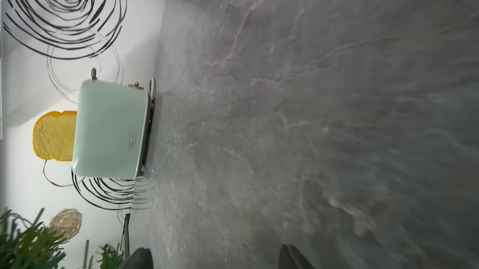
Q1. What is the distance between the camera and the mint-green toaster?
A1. Approx. 49.0 centimetres.

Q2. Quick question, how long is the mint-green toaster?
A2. Approx. 21.9 centimetres.

